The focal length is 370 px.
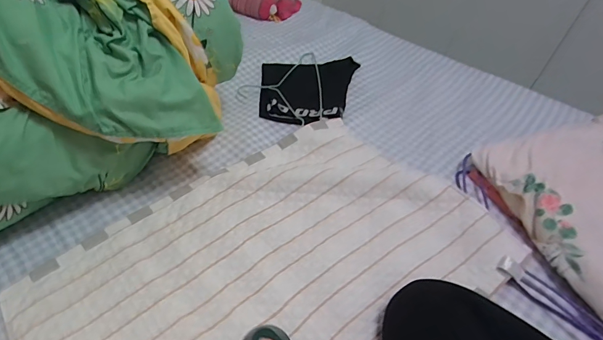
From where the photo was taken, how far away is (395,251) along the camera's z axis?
0.672m

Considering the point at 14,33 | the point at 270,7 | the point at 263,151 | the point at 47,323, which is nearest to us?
the point at 14,33

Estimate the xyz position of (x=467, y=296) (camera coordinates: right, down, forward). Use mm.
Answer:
(228, 177, 551)

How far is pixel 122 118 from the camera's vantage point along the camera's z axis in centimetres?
52.0

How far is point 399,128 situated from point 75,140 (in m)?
0.694

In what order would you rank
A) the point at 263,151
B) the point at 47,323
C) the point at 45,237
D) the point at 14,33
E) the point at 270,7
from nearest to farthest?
1. the point at 14,33
2. the point at 47,323
3. the point at 45,237
4. the point at 263,151
5. the point at 270,7

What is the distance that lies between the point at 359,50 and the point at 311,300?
766 millimetres

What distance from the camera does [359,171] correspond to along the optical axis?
781 millimetres

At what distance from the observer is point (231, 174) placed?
744 mm

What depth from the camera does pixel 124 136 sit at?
54.7 cm

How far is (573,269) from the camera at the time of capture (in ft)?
2.142

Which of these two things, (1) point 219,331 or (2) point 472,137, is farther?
(2) point 472,137

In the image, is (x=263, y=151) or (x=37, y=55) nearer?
(x=37, y=55)

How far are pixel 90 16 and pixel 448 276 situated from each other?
71.8cm

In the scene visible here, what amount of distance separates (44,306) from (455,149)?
852mm

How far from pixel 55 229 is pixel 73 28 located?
35.6 cm

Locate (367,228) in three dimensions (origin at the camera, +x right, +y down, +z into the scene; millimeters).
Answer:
(119, 107, 704)

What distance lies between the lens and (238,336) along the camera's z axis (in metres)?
0.542

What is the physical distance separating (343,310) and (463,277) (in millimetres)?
214

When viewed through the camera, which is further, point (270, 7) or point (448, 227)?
point (270, 7)

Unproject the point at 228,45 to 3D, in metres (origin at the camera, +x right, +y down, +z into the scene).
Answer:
(-0.146, -0.245, 0.708)

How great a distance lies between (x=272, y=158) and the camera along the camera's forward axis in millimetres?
789

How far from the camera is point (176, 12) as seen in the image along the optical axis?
2.078 ft
